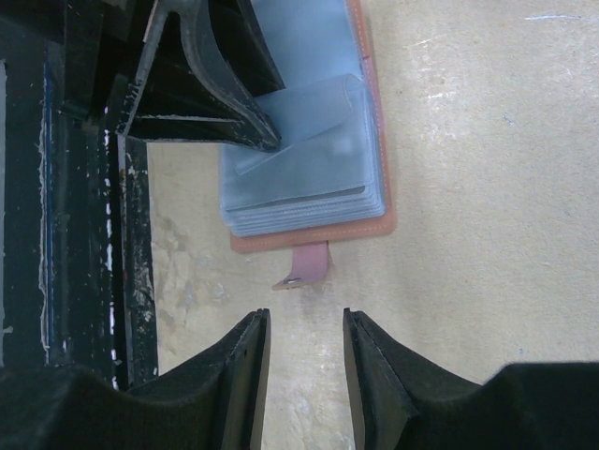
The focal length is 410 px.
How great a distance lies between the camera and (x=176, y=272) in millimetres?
281

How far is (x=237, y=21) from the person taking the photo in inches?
7.16

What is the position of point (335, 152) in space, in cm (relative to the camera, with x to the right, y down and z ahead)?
(2.0, -4.0, 22.3)

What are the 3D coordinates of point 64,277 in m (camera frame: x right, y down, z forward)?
(-0.180, 0.040, 0.314)

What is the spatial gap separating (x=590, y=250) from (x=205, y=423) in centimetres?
19.9

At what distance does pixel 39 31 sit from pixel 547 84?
0.23 metres

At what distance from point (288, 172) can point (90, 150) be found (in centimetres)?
18.1

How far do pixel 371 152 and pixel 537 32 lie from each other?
0.11 meters

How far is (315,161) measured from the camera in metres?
0.23

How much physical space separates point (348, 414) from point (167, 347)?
0.430 ft

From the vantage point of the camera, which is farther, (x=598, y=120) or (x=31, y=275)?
(x=31, y=275)

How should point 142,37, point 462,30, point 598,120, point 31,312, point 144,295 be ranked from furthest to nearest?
point 31,312 > point 144,295 > point 462,30 > point 598,120 > point 142,37

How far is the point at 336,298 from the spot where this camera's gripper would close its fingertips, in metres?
0.09

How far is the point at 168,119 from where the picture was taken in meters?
0.20

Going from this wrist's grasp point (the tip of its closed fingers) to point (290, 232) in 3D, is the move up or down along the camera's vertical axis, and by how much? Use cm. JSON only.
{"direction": "up", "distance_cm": 2.4}

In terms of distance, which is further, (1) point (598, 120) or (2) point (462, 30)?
(2) point (462, 30)

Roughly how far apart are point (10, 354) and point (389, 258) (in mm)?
307

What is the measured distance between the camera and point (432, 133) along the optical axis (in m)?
0.22

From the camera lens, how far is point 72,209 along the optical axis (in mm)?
319

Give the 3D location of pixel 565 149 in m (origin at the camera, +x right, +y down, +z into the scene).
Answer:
(0.133, -0.038, 0.197)

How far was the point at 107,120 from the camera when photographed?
0.18 metres

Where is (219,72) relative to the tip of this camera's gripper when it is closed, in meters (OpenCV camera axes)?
(-0.035, -0.090, 0.018)

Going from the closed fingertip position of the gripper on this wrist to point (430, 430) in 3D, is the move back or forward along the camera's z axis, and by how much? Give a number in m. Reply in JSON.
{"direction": "back", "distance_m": 0.099}

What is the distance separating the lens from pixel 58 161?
33.0 cm

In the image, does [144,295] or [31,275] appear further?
[31,275]

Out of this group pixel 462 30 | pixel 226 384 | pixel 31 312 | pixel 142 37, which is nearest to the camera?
pixel 226 384

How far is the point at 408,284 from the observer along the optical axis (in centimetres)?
22.0
